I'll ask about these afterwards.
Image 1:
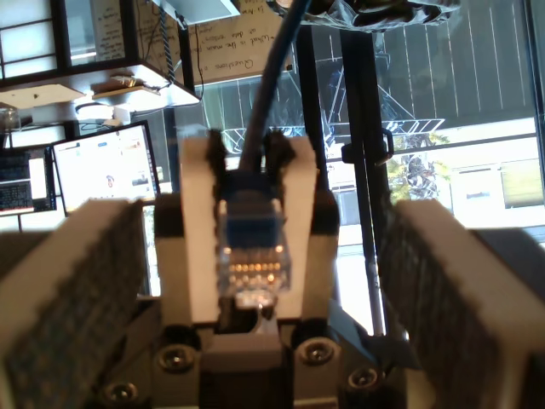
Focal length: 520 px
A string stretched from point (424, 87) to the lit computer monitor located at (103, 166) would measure 1.9 meters.
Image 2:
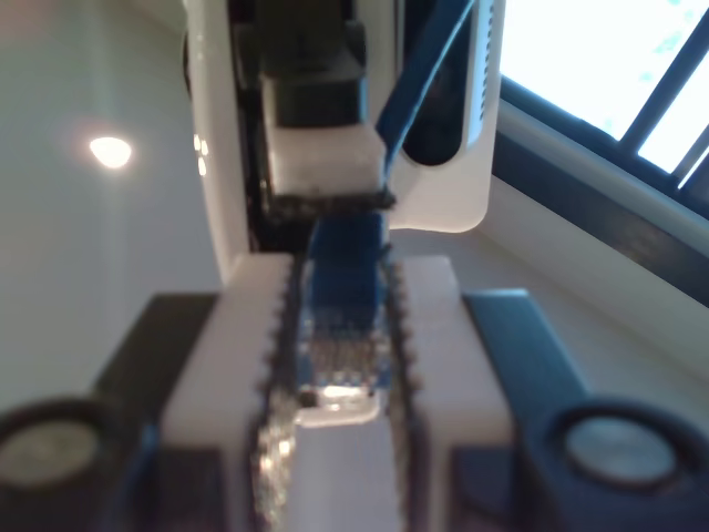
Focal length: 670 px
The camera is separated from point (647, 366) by 2.7 meters.
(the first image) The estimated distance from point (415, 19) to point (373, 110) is 0.6 meters.
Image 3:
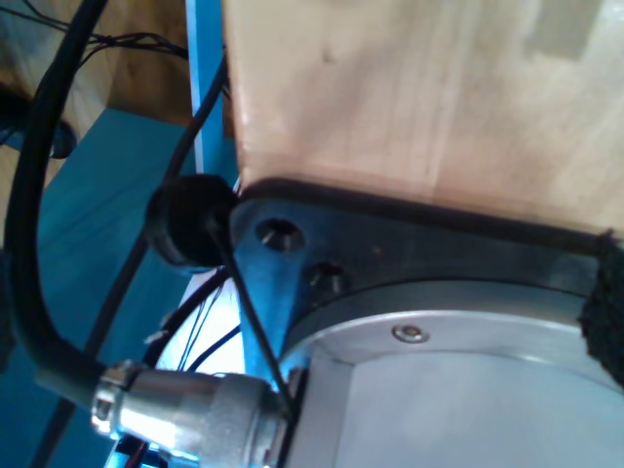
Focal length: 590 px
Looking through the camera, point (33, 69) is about 1.2 meters away.
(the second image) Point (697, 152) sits 2.5 meters from the camera.
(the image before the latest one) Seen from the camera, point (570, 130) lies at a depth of 2.7 meters.
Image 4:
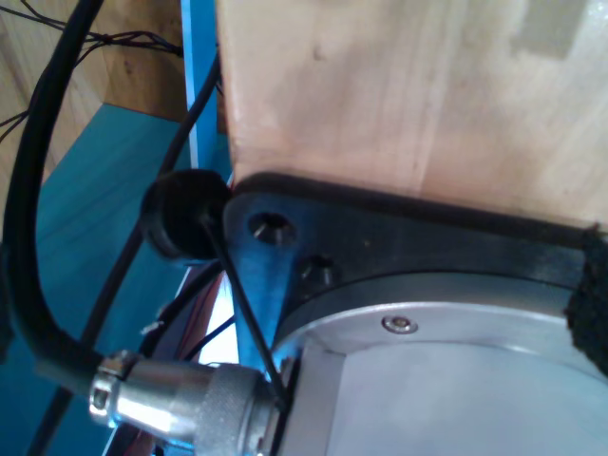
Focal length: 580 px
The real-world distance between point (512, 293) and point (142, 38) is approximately 1.2 meters.
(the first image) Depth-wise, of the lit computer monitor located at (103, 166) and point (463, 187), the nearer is the lit computer monitor located at (103, 166).
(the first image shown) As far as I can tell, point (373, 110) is 2.4 meters from the camera.
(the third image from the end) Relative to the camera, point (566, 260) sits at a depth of 2.7 meters.
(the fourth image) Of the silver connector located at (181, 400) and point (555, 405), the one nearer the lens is point (555, 405).
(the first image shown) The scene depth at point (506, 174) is 3.1 meters.
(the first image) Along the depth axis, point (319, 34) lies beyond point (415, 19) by 0.9 meters.
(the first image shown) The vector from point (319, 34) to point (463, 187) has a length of 1.2 meters.
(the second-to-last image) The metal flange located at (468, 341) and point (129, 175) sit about 1.2 meters from each other.
